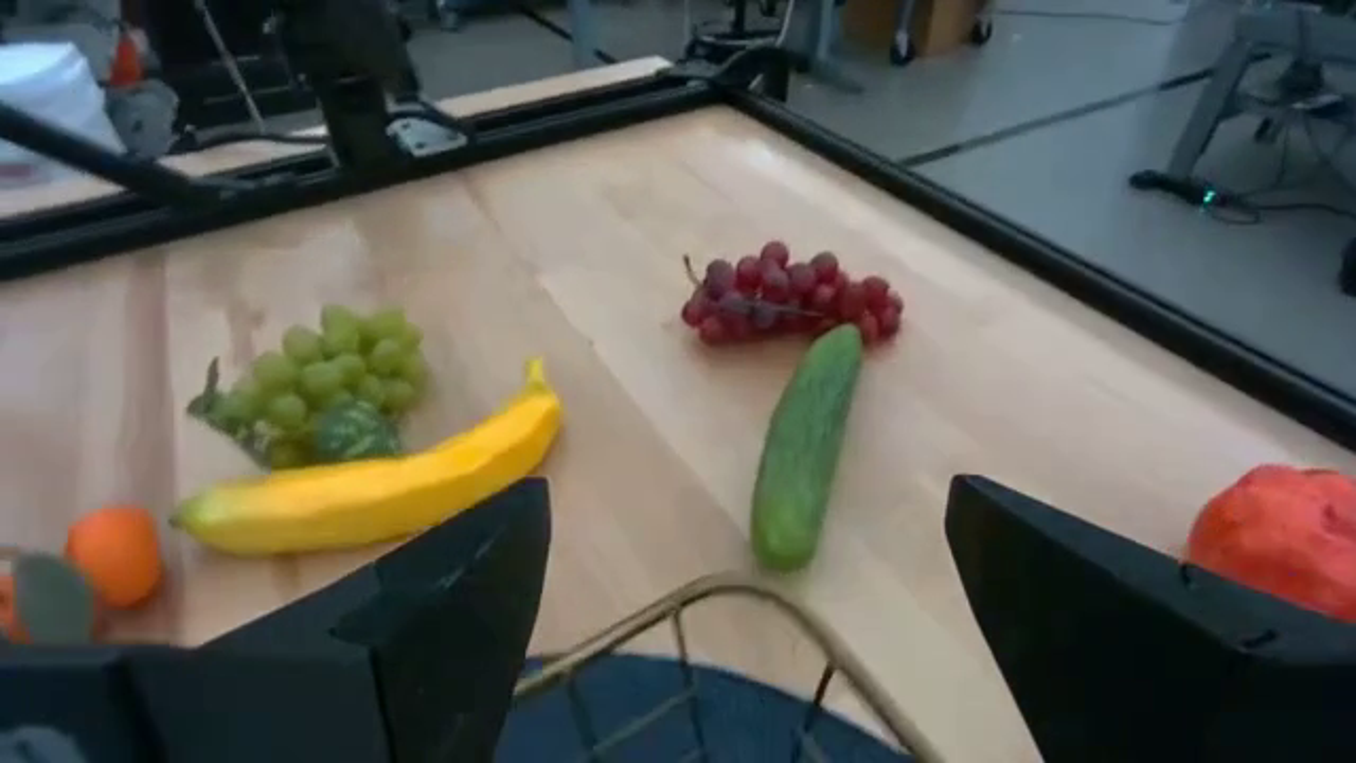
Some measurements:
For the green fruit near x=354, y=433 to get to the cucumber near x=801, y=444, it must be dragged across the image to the right.
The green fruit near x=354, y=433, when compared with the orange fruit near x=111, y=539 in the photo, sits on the right.
